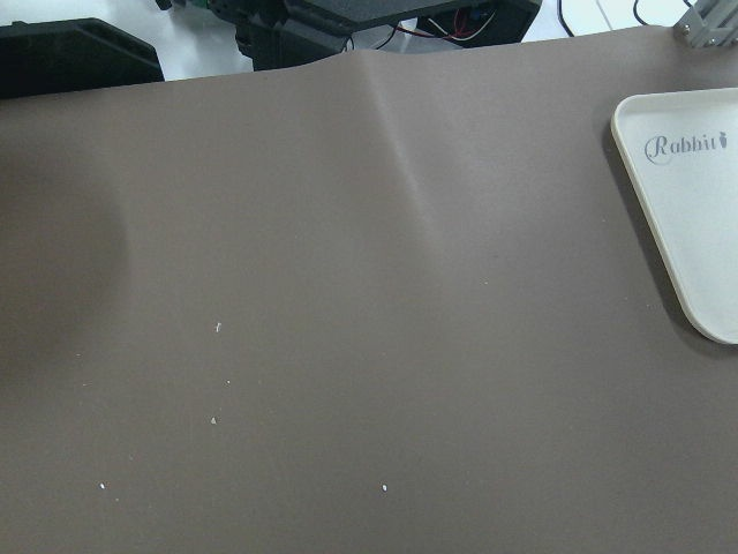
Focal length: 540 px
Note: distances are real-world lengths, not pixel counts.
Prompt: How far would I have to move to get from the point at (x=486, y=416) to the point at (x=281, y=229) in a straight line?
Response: Roughly 19.0 centimetres.

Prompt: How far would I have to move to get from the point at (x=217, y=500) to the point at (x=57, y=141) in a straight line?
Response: Roughly 27.3 centimetres.

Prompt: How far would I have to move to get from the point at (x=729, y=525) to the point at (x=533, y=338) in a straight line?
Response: Roughly 17.6 centimetres.

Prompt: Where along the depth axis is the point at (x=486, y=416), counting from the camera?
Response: I'd estimate 35.7 centimetres.

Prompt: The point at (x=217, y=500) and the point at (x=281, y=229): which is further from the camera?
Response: The point at (x=281, y=229) is farther.

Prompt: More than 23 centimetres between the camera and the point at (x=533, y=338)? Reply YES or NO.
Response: YES

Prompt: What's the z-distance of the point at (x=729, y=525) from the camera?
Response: It's about 35.4 centimetres away.

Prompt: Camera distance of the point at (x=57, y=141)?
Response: It's roughly 38.2 centimetres from the lens.

